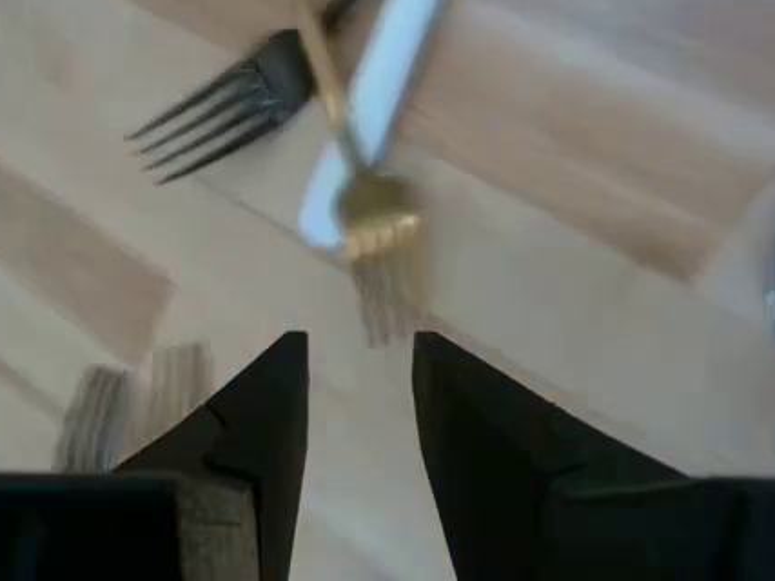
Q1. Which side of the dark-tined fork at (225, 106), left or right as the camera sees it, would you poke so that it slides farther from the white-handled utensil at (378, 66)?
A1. right

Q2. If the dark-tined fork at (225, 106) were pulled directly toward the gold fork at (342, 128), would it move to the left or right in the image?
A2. right

